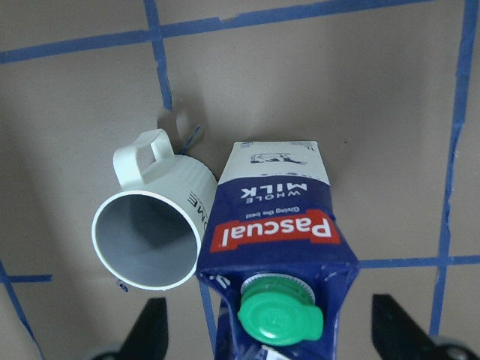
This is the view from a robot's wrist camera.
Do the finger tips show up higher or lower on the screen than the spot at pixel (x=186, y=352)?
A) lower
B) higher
B
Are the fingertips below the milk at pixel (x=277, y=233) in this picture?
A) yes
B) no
A
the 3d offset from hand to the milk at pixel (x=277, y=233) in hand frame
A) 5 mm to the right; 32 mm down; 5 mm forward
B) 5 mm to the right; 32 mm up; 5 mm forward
B
